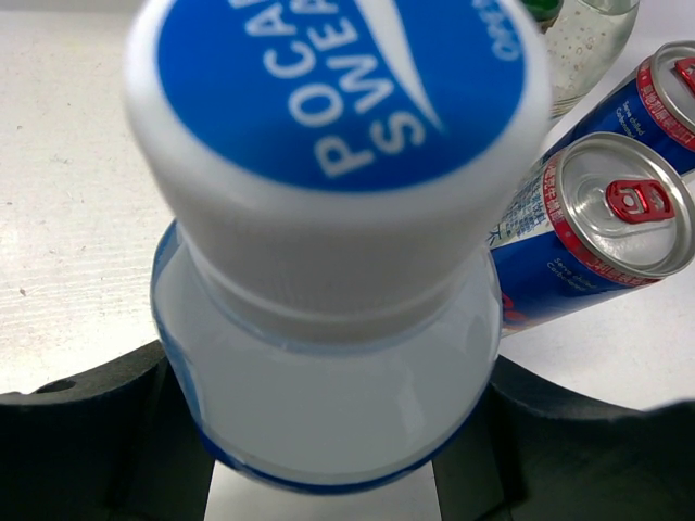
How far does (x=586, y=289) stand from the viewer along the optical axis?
142mm

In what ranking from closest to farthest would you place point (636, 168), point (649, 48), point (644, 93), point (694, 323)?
1. point (636, 168)
2. point (644, 93)
3. point (694, 323)
4. point (649, 48)

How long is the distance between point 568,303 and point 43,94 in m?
0.30

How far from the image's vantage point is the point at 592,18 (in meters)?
0.18

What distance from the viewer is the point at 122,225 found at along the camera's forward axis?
23.0 centimetres

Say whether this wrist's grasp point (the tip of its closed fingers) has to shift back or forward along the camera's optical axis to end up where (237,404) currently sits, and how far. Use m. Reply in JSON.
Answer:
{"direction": "back", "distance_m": 0.073}

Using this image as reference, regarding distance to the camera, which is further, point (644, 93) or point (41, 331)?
point (41, 331)

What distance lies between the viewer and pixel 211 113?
0.168 ft

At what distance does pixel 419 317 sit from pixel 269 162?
3.6 centimetres

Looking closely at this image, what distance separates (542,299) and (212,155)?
143 mm

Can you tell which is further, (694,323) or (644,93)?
(694,323)

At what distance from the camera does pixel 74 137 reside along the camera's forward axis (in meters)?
0.24

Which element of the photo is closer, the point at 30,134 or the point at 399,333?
the point at 399,333

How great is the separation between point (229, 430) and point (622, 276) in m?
0.12

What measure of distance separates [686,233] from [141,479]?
6.60 inches

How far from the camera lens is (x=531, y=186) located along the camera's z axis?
145 mm

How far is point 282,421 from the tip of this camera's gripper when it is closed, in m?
0.07

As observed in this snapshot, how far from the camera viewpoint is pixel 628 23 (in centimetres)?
19.0

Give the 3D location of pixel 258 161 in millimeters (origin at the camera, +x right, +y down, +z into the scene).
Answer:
(-10, -12, 49)

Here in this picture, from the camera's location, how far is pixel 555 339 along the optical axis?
0.26 m

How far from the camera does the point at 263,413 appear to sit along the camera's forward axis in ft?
0.25

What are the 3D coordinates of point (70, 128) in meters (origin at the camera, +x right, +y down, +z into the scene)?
(-0.160, -0.078, 0.244)

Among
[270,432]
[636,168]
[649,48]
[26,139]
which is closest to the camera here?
[270,432]

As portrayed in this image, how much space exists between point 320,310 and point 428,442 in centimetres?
3.8

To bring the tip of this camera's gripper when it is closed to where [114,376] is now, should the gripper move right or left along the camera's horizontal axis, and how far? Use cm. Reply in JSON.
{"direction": "left", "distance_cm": 3.9}

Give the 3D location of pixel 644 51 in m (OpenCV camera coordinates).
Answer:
(0.285, -0.202, 0.401)

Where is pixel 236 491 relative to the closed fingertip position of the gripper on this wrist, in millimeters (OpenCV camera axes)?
(-45, 88, 46)
